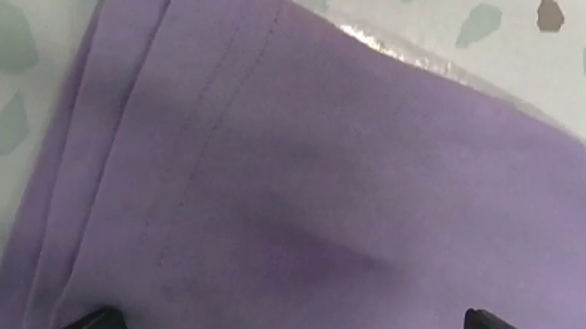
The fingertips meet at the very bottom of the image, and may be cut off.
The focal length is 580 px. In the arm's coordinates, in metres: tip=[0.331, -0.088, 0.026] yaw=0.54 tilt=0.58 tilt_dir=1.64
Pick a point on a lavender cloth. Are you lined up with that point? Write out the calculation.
Lavender cloth: pixel (295, 205)
Spot straight below the gripper: (276, 294)
Offset right in the picture ≈ 0.005 m
Offset up in the picture ≈ 0.026 m
Picture right, in the arm's axes = (cos(yaw), sin(yaw)) = (cos(0.54), sin(0.54)) = (0.858, 0.514)
Picture up, in the arm's axes = (-sin(yaw), cos(yaw)) = (-0.514, 0.858)
Move = offset right × picture right + offset up × picture up = 0.005 × (0.858, 0.514) + 0.026 × (-0.514, 0.858) = (-0.009, 0.025) m
Target = tip + move = (0.331, -0.088) + (-0.009, 0.025) = (0.322, -0.063) m
Distance to move = √((-0.009)² + 0.025²) = 0.027 m
Lined up (within 0.02 m)? 0.027 ≥ 0.02, so no
